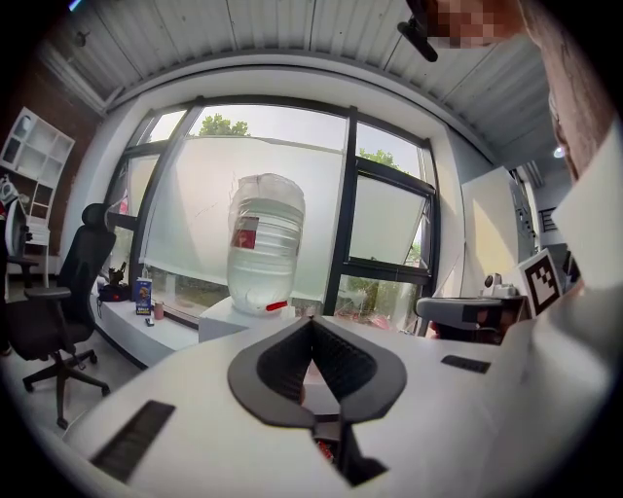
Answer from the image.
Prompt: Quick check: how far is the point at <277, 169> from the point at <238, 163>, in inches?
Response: Taking depth into account, the point at <277, 169> and the point at <238, 163> are 13.5 in apart.

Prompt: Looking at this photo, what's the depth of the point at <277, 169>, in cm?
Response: Seen from the camera, the point at <277, 169> lies at a depth of 105.2 cm.

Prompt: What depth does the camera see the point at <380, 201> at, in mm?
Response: From the lens, the point at <380, 201> is about 1129 mm away.

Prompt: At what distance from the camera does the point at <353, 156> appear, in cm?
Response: The point at <353, 156> has a depth from the camera of 104.9 cm.

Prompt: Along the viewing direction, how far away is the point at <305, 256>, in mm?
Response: In camera coordinates, the point at <305, 256> has a depth of 1023 mm.

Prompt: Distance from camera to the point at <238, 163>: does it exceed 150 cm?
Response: No.

